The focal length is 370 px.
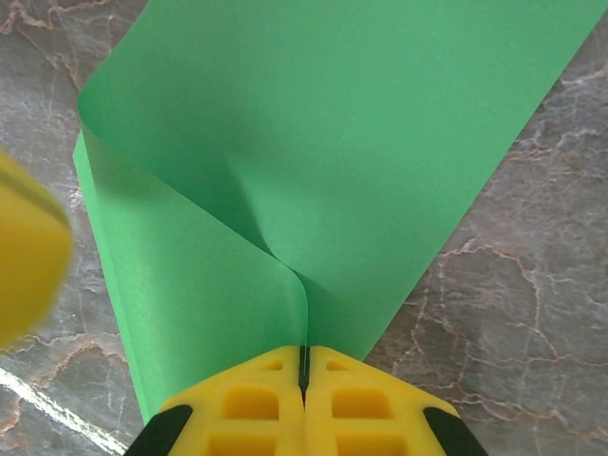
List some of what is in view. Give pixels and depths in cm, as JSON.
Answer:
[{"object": "table", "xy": [533, 313], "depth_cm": 8.6}]

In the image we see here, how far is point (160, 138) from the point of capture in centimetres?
9.6

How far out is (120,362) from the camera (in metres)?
0.104

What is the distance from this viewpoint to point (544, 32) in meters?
0.080

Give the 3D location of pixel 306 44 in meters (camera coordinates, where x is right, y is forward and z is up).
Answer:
(0.000, 0.088, 0.043)

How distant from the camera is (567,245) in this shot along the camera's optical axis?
0.083 metres

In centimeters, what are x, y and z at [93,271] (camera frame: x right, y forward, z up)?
(-6.0, 10.3, -1.3)

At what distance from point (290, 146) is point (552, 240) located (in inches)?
2.54

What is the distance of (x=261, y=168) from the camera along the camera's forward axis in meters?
0.092

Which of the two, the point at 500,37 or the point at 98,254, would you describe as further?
the point at 98,254

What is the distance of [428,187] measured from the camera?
0.086 meters

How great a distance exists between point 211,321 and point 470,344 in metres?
0.064

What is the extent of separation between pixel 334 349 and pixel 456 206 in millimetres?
45

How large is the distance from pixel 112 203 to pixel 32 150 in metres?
0.031

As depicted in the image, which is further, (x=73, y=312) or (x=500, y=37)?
(x=73, y=312)

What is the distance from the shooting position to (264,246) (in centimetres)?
9.4

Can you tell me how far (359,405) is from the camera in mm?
70
